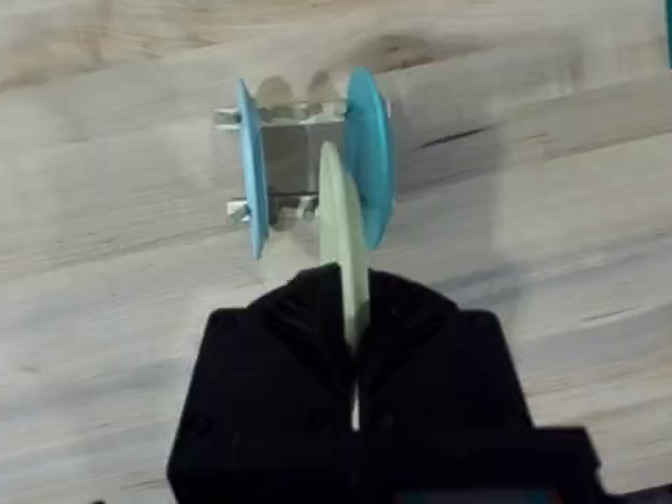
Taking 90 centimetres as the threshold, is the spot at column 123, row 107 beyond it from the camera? No.
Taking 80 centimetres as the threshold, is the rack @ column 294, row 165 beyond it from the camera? No.
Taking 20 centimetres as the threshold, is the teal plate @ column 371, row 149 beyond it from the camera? Yes.
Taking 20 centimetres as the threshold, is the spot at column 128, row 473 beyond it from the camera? Yes.
